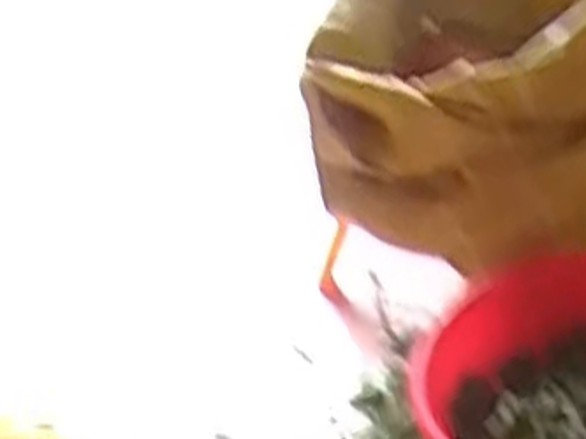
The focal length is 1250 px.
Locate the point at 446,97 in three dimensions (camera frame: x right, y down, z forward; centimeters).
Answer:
(16.0, -12.7, 130.3)

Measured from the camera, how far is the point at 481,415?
1149 millimetres

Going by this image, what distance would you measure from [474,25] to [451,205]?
0.279m

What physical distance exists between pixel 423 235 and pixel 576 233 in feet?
0.543

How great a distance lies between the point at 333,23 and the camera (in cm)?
150.6

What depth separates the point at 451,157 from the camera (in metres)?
1.329

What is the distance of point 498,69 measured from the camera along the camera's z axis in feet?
4.238

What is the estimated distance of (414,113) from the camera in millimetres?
1321

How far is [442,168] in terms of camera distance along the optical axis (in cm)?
133.5

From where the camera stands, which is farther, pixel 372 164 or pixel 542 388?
pixel 372 164

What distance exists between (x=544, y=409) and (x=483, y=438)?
63 millimetres

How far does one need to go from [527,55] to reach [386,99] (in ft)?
0.514

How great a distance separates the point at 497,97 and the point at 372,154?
0.153 meters

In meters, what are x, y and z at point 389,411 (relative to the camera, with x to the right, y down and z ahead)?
(0.108, 0.213, 1.387)

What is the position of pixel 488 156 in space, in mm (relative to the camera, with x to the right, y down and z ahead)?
(207, -67, 1319)

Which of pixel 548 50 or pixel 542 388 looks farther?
pixel 548 50

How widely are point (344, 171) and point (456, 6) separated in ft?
0.900

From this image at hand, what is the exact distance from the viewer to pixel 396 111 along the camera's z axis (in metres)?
1.339

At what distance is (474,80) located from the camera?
129.1cm

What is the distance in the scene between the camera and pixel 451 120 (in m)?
1.303
